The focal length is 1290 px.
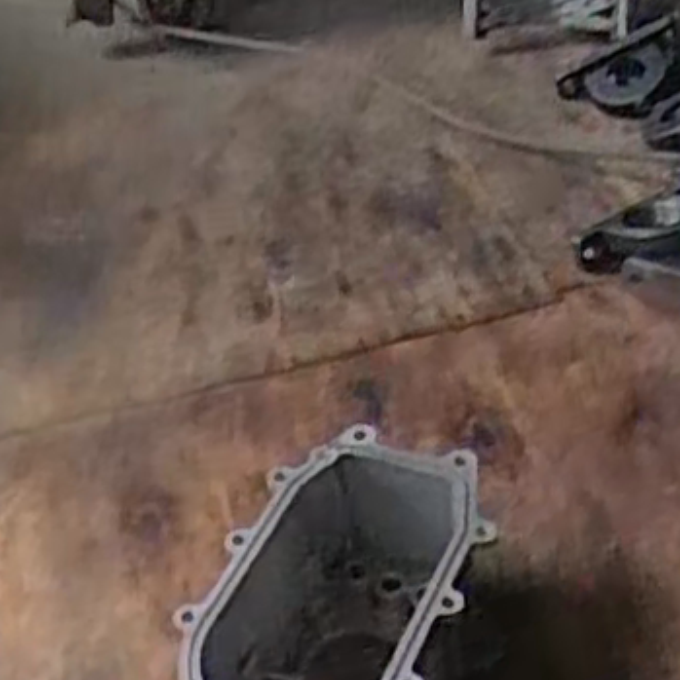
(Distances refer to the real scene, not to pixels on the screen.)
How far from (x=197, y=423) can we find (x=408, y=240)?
301 millimetres

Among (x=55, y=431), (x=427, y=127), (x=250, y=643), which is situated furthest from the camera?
(x=427, y=127)

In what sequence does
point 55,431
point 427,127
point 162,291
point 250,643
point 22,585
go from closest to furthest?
point 250,643 < point 22,585 < point 55,431 < point 162,291 < point 427,127

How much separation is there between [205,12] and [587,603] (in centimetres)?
108.9

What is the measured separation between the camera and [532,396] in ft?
3.65

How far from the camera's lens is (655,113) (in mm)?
1361

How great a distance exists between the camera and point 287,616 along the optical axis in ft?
3.06

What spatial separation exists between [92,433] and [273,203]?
1.167 ft

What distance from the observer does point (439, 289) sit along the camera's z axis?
1.25 m

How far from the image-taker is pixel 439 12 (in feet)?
6.00

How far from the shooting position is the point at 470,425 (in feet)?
3.59

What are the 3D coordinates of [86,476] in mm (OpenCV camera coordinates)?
(-218, 118, 1112)

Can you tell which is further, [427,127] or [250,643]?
[427,127]

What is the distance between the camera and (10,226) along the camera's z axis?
1.43 m

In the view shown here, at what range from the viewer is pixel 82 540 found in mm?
1050

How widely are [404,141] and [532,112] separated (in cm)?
14.7

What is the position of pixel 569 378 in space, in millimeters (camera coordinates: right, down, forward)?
(203, 34, 1127)

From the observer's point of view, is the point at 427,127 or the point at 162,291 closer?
the point at 162,291

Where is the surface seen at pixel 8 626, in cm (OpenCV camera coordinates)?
(-25.5, 22.1, 99.4)

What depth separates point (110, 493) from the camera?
1.09m

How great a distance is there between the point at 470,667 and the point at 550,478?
0.19m

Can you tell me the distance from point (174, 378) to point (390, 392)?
20.4 cm
